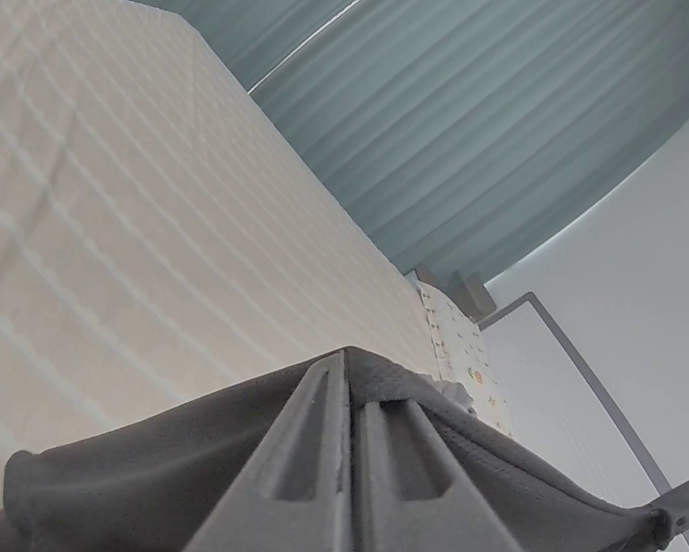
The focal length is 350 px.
Give me the depth of pixel 546,286. Give it in metres. Answer in JSON. Answer: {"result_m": 1.69}
Range to pixel 143,108 in metres? Answer in JSON. Answer: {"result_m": 0.59}
Say the depth of pixel 132,216. Give it in metres. Answer in JSON. Answer: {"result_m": 0.45}
Of the two, pixel 90,103 and pixel 427,184, which is closest to the camera? Answer in JSON. Answer: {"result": "pixel 90,103"}
